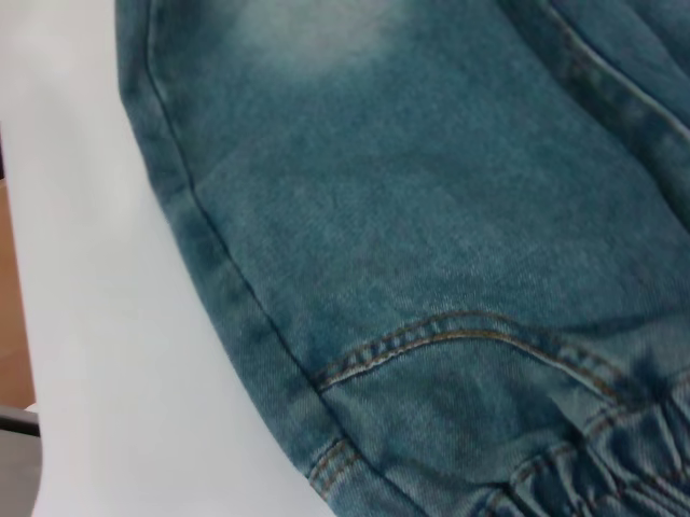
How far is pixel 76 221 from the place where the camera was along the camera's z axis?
1.044 feet

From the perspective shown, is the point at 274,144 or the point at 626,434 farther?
the point at 274,144

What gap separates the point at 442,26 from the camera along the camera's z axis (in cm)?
29.4

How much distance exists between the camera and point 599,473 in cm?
21.4

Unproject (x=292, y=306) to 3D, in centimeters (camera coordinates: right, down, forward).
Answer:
(-2.4, 1.9, 26.5)

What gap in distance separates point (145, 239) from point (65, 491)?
0.11 meters

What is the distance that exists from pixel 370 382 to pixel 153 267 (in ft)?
0.39

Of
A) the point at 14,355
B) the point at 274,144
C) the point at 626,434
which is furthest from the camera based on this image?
the point at 14,355

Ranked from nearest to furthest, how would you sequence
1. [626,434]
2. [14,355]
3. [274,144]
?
1. [626,434]
2. [274,144]
3. [14,355]

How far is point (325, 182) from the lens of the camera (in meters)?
0.28

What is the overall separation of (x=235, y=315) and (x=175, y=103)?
0.12 m

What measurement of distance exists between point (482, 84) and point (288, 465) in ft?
0.57

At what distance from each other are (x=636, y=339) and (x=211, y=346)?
16.4 cm

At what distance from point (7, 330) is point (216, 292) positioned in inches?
48.72

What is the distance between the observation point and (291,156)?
29.1cm

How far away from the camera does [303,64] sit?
1.014ft

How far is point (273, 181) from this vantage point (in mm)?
289

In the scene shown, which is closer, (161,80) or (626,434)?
(626,434)

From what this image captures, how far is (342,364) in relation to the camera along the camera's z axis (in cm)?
25.2

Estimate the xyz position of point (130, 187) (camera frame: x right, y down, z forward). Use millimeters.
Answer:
(-107, -35, 316)

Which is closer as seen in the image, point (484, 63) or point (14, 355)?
point (484, 63)

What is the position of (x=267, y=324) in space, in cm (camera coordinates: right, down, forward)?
(-3.5, 2.7, 26.8)

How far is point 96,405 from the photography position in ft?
0.92
